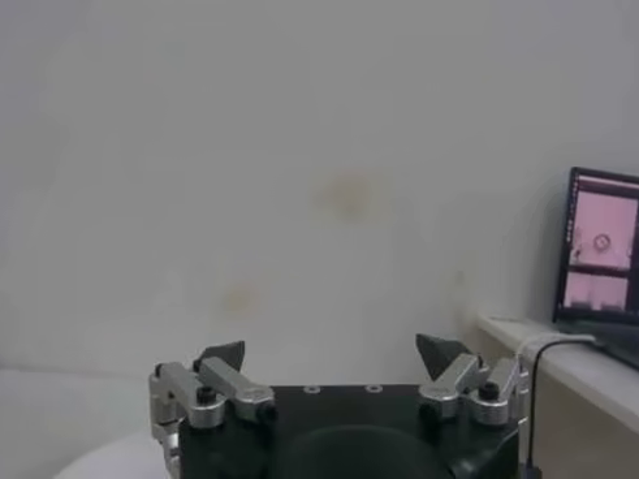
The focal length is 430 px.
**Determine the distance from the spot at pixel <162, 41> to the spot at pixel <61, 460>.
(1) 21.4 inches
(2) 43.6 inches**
(1) 21.4 inches

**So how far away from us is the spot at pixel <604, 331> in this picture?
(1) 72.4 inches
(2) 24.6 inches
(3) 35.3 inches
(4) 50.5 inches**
(2) 24.6 inches

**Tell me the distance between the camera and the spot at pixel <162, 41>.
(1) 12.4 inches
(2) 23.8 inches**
(2) 23.8 inches

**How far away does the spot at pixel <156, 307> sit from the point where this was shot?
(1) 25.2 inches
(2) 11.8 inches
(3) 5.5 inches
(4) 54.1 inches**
(1) 25.2 inches

